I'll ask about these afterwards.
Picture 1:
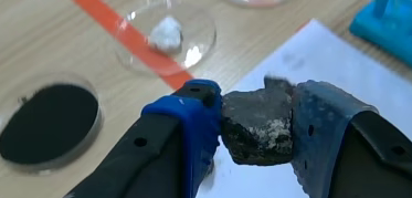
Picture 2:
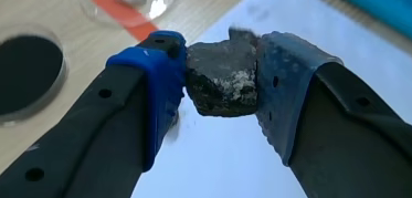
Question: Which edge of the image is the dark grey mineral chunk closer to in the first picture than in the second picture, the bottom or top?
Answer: Bottom

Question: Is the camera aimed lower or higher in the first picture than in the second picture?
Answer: Higher

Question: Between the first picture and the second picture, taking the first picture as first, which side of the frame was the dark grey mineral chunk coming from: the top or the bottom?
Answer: The bottom

